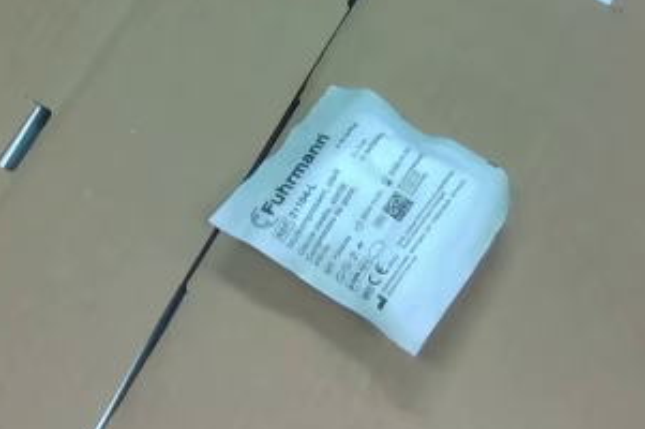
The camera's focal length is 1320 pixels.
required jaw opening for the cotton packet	3 in.
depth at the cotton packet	17 in.
